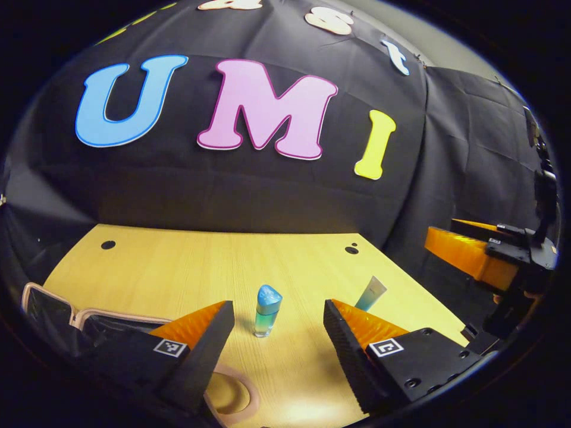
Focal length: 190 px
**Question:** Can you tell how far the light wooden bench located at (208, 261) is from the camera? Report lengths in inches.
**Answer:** 19.0 in

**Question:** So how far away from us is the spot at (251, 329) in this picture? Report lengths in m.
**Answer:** 0.306 m

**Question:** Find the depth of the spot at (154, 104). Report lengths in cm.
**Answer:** 31.4 cm

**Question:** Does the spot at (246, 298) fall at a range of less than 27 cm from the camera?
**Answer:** nope

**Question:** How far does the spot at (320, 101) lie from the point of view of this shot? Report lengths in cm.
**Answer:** 46.6 cm

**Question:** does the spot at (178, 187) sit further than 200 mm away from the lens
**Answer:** yep

